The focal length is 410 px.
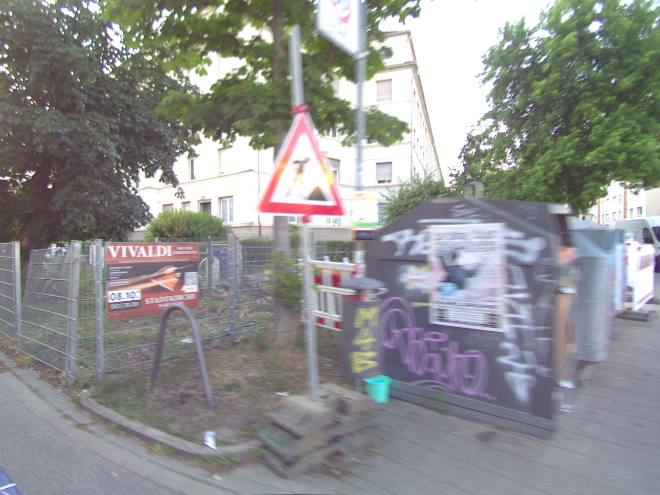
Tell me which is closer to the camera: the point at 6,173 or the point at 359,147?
the point at 359,147

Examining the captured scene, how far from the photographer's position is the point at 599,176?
50.2ft

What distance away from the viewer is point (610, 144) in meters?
14.5

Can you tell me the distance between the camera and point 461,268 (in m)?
3.41

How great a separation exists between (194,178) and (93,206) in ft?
72.2

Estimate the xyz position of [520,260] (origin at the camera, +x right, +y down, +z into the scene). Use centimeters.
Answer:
(141, 9, 318)

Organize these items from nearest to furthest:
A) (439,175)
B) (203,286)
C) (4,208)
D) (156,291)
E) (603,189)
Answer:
(156,291) → (203,286) → (4,208) → (603,189) → (439,175)

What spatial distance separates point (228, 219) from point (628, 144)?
1946 centimetres

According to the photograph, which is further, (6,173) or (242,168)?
(242,168)

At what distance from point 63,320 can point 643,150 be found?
17.2 metres

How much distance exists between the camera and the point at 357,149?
3.38 m

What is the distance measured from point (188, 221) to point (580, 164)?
16.2m

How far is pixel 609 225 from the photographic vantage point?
407cm

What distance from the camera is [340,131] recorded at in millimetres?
2983

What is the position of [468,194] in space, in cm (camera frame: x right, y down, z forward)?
(109, -40, 335)

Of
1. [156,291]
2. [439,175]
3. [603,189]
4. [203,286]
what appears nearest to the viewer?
[156,291]

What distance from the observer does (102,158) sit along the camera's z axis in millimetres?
8792

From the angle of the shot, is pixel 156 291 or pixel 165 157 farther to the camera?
pixel 165 157

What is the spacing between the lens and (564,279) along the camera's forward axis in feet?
9.90

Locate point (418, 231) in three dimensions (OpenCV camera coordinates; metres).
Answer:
(0.75, -0.14, 3.60)

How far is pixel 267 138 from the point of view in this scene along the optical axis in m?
2.55

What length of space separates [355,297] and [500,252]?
3.60 meters

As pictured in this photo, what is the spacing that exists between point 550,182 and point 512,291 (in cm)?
1560
